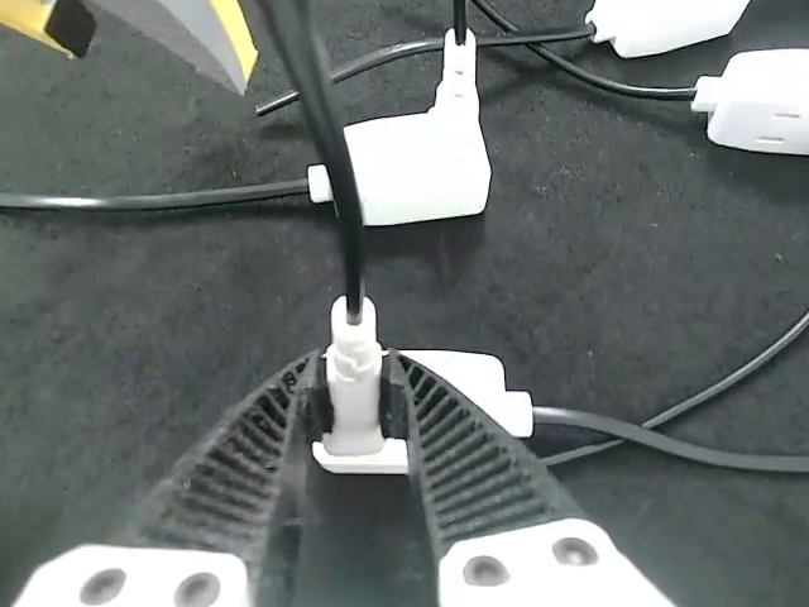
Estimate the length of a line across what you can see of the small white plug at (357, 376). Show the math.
Real size ≈ 1.1 cm
Edges: (326, 376), (379, 376)
Size in pixels = 379 − 326 = 53 px
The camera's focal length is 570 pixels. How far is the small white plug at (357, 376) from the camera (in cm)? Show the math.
Depth = focal length × real size ÷ size in pixels = 570 × 1.1 ÷ 53 = 11.8 cm
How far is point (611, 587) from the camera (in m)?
0.072
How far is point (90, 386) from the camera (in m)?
0.168
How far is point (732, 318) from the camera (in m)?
0.173
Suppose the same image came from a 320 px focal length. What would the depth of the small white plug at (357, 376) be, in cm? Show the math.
Depth = focal length × real size ÷ size in pixels = 320 × 1.1 ÷ 53 = 6.6 cm
